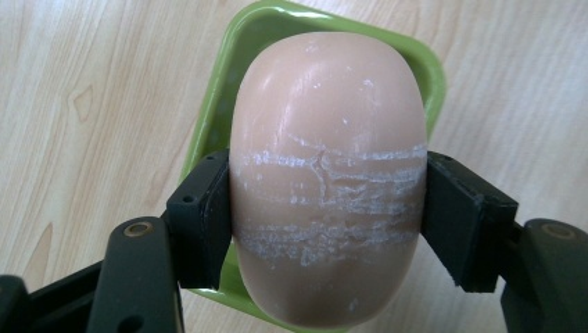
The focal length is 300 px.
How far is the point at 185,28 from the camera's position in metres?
0.162

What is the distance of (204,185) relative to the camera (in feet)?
0.241

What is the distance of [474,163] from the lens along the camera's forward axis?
0.149 metres

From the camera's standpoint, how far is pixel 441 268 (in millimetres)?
154

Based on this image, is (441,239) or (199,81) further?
(199,81)

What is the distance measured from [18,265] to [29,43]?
13.3cm

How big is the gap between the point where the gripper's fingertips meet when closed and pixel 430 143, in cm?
7.2

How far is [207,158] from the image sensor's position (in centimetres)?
9.1

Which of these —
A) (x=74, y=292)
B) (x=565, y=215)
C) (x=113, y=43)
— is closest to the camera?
(x=74, y=292)

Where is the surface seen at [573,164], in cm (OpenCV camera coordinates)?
(13.5, -0.1, 14.4)

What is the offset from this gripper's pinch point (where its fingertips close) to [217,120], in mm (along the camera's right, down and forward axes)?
(-43, -22, 18)

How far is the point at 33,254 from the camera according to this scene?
0.181m

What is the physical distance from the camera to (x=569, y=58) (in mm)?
142

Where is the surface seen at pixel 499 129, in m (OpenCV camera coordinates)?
(0.101, -0.018, 0.147)

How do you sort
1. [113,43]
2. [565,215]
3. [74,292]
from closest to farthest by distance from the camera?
[74,292]
[565,215]
[113,43]

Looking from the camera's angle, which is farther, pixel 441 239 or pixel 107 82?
pixel 107 82

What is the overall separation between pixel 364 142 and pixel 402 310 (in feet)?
0.415

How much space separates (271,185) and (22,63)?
0.641ft

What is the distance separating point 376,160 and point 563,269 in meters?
0.039

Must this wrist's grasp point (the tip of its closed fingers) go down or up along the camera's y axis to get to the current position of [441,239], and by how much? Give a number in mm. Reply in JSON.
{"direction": "down", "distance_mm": 17}

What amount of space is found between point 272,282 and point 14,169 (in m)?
0.193

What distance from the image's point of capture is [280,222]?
0.237 feet

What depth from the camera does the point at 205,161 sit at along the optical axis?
0.088 meters

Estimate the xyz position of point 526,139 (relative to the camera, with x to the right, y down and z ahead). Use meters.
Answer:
(0.113, -0.013, 0.146)

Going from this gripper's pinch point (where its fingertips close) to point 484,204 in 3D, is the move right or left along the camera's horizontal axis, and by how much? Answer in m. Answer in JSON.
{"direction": "right", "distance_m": 0.031}

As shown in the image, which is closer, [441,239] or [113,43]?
[441,239]

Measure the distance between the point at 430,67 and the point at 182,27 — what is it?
128mm
